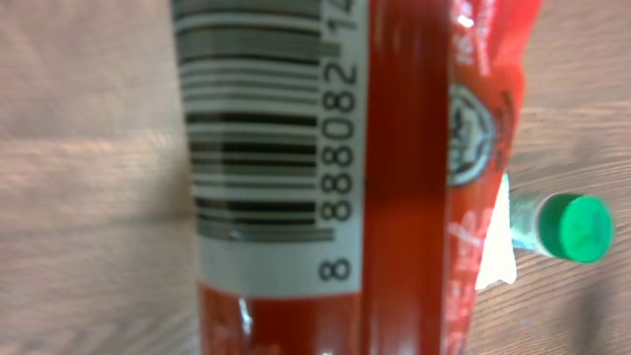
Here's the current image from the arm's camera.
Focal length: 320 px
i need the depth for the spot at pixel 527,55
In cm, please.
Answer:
39.2
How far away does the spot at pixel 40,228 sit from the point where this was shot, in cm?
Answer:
26.5
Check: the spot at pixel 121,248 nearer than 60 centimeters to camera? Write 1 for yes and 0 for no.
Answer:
1
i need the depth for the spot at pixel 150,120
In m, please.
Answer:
0.286
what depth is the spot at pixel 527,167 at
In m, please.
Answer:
0.392
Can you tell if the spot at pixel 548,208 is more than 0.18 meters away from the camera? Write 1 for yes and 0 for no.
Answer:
1
